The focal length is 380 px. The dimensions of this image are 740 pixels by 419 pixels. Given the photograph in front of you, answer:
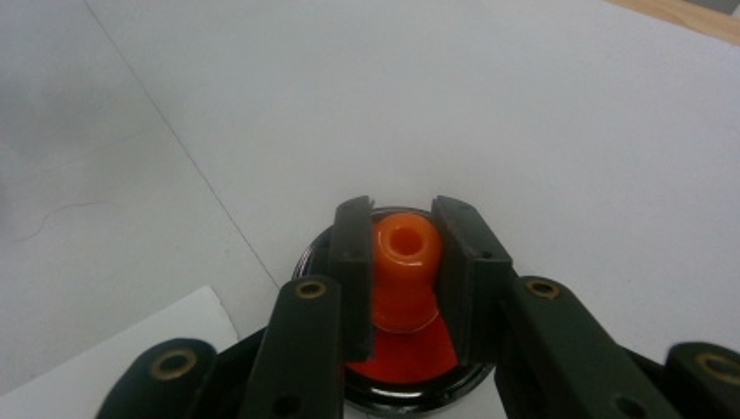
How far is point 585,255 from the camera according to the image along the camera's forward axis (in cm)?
14.0

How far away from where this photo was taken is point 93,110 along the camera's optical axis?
201 millimetres

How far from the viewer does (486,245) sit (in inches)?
3.04

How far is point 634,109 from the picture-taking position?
0.194 m

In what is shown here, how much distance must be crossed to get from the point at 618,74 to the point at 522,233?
137 mm

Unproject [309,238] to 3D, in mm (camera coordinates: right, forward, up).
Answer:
(-23, 147, -11)

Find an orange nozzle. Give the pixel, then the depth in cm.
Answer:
(404, 262), 8.9 cm

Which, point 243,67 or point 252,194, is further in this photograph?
point 243,67

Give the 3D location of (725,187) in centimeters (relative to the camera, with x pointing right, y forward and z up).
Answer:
(15.0, 15.9, 0.9)

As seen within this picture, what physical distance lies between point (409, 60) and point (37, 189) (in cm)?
19.7

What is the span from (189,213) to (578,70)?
21.9 centimetres

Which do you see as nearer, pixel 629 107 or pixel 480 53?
pixel 629 107

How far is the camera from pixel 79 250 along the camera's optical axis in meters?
0.146

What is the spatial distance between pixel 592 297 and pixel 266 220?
0.123m

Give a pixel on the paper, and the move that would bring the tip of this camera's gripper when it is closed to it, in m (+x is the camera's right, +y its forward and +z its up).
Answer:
[112, 358], offset (-0.090, 0.007, -0.041)

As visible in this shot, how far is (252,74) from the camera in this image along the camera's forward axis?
219mm

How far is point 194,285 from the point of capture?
0.444ft

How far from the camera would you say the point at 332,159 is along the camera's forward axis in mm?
174

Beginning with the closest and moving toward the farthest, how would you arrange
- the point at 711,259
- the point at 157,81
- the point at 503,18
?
1. the point at 711,259
2. the point at 157,81
3. the point at 503,18
